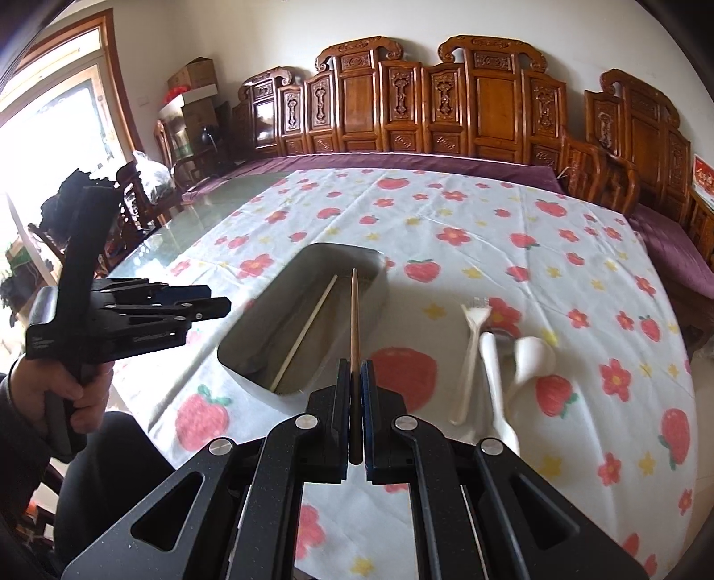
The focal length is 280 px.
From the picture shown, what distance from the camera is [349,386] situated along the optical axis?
102mm

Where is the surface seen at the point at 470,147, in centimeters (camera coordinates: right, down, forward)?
(53.7, -72.0, 105.8)

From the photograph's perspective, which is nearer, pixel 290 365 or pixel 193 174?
pixel 290 365

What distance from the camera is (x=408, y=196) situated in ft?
1.83

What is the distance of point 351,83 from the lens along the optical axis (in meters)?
1.13

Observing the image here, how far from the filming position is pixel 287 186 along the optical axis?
0.73 metres

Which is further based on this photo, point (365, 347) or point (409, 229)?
point (409, 229)

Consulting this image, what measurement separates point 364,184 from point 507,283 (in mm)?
450

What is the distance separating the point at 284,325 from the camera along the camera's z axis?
34.0cm

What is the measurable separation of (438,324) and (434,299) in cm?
4.1

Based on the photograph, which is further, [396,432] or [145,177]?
[145,177]

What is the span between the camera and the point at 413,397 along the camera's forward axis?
0.25 metres

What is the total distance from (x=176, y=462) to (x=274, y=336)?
20.0 centimetres

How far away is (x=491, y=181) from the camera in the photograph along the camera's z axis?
0.58 m

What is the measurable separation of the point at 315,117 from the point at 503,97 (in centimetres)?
103.7

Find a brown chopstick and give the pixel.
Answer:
(355, 321)

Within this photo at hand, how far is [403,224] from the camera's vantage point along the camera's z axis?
0.47m

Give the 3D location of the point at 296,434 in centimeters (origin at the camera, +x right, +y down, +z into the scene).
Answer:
(-1.7, 3.9, 7.2)
